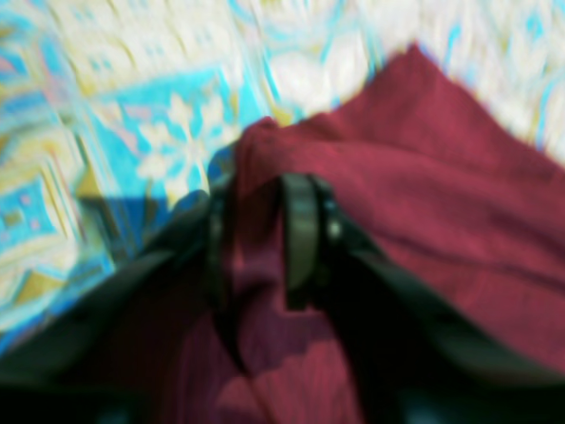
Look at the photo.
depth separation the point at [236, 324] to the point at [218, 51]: 2.6 centimeters
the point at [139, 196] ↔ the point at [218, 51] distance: 9.2 centimeters
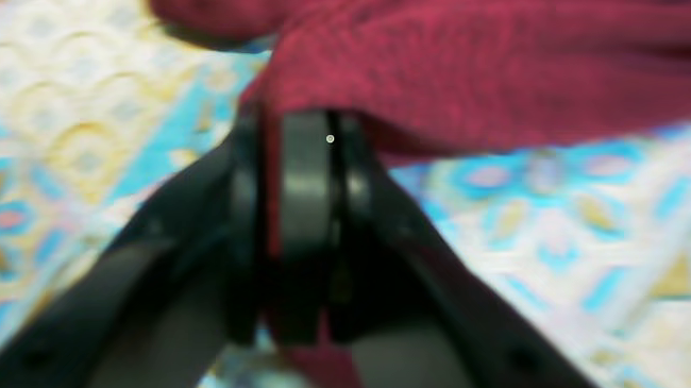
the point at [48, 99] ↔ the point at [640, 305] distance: 24.9 centimeters
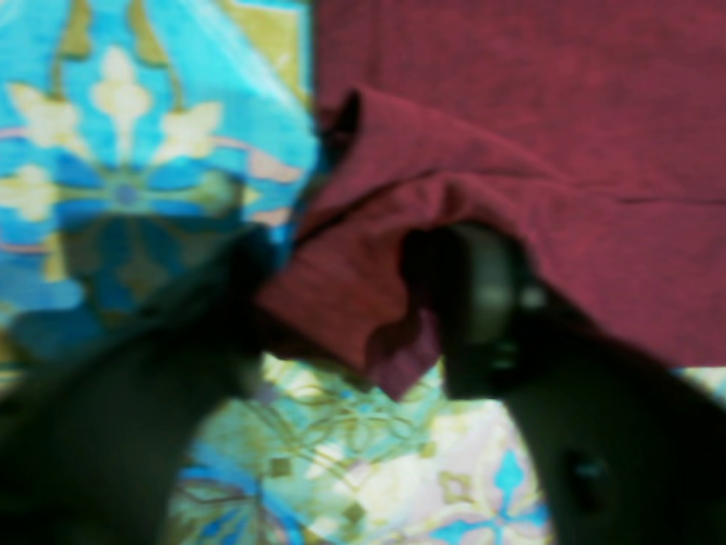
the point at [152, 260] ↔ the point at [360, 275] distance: 5.1 centimeters
